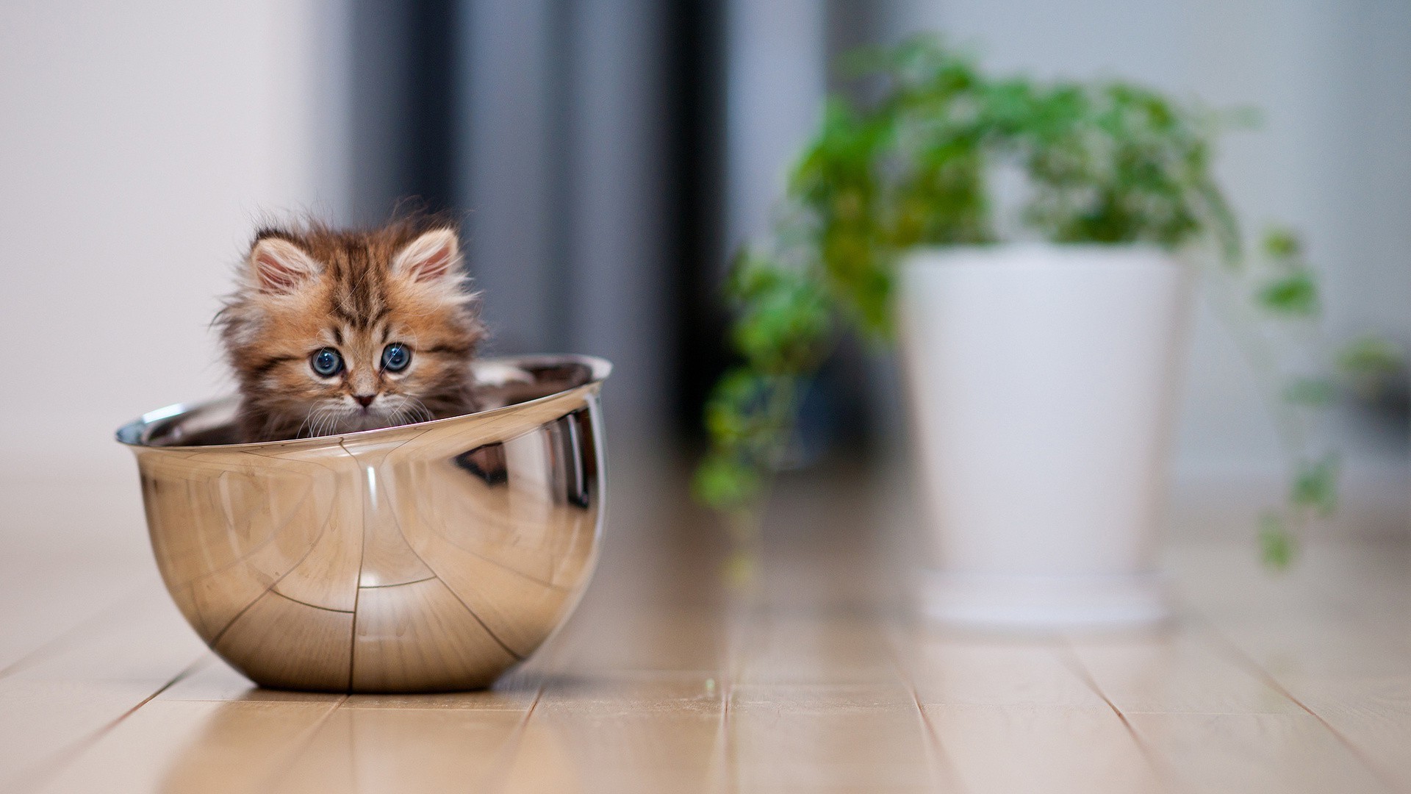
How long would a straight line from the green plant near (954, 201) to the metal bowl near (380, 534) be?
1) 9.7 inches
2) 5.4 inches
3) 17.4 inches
3
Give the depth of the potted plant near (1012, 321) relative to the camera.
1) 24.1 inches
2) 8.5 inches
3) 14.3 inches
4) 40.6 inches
4
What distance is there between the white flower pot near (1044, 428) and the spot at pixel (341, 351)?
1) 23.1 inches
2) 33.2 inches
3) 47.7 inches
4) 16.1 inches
4
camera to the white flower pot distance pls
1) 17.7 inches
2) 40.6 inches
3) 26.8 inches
2
